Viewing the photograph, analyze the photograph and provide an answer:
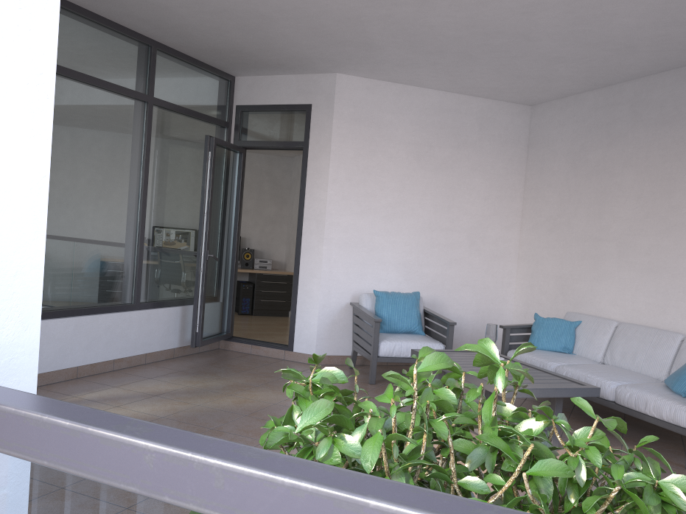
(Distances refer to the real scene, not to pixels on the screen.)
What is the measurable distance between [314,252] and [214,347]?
1.53 m

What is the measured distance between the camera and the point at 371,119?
658cm

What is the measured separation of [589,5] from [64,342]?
447 centimetres

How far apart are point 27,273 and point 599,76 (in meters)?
5.73

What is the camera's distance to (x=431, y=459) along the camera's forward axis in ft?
3.47

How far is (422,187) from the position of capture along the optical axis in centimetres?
683

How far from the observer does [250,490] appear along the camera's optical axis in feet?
1.75

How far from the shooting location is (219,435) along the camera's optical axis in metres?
4.07

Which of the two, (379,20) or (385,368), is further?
(385,368)

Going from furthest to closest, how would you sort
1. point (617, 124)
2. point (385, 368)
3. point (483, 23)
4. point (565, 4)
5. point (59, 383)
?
point (385, 368), point (617, 124), point (59, 383), point (483, 23), point (565, 4)

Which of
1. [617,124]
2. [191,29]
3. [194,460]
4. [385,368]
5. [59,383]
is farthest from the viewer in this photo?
[385,368]

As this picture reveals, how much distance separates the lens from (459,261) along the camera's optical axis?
7.03 metres

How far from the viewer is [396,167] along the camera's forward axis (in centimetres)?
672

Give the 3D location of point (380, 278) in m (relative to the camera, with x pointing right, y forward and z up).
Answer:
(0.39, 6.72, -0.22)

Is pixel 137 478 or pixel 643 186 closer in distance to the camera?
pixel 137 478

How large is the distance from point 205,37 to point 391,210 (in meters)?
2.45

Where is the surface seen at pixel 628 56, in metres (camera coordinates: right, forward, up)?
(2.26, 5.20, 1.59)

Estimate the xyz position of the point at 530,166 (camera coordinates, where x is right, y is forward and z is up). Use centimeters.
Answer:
(205, 719, 100)

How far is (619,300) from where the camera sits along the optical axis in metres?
5.85

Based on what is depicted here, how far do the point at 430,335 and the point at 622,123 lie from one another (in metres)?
2.65

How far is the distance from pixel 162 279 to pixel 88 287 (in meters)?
0.92

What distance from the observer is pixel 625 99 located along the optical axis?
5944 mm

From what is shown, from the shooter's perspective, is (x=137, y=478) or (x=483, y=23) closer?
(x=137, y=478)
